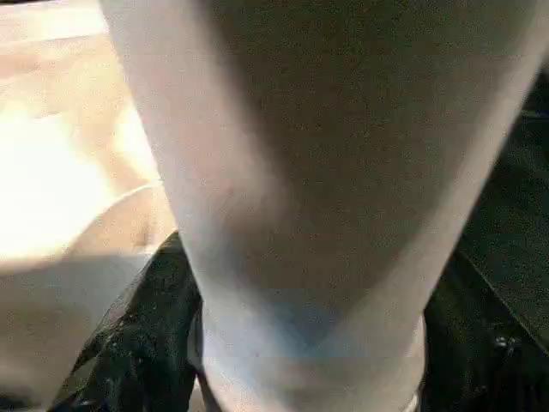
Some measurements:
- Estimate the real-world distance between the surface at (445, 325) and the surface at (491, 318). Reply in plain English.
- The distance of the surface at (445, 325) from the surface at (491, 318) is about 0.9 centimetres.
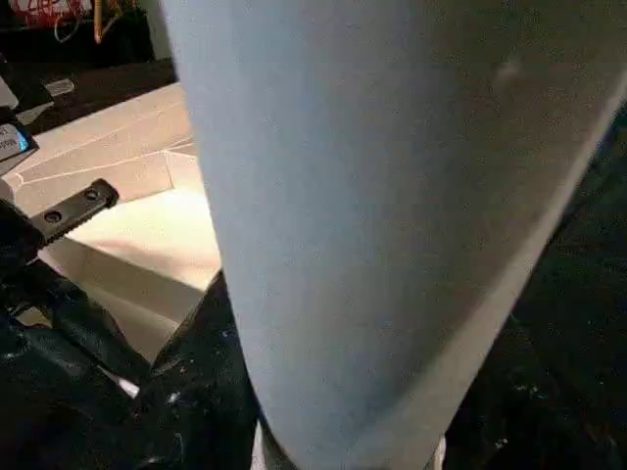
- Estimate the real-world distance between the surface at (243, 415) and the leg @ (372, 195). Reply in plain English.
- The distance of the surface at (243, 415) from the leg @ (372, 195) is about 5.1 centimetres.
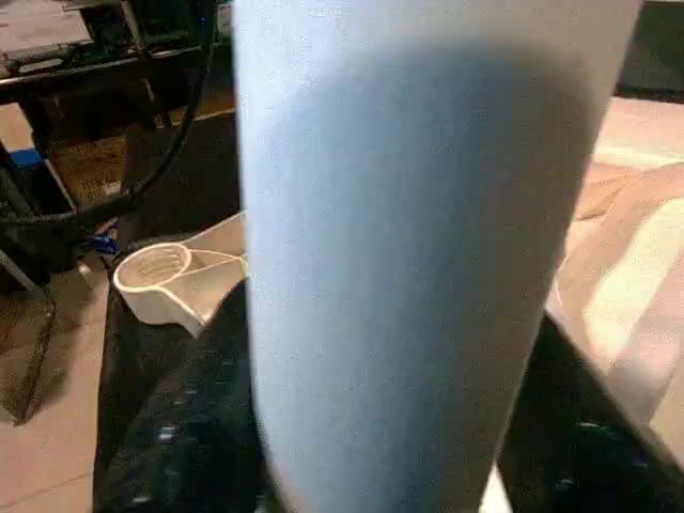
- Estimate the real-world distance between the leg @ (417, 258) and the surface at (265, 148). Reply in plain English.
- The distance of the leg @ (417, 258) from the surface at (265, 148) is about 2.2 centimetres.
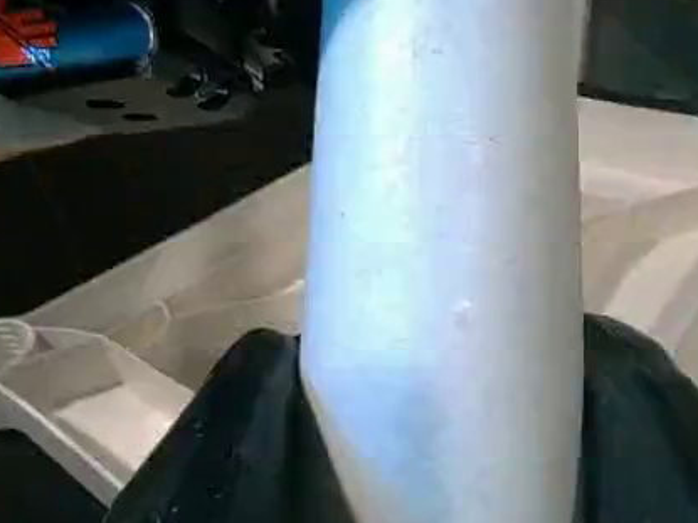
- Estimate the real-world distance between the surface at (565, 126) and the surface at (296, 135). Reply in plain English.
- The distance of the surface at (565, 126) from the surface at (296, 135) is about 53.2 centimetres.
